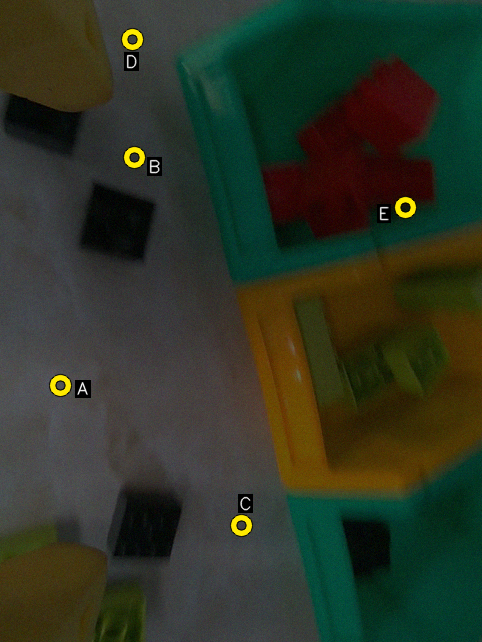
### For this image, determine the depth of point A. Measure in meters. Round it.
0.23

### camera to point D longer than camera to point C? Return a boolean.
False

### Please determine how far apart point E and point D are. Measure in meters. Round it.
0.20

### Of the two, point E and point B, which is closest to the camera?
point B

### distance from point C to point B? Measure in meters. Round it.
0.23

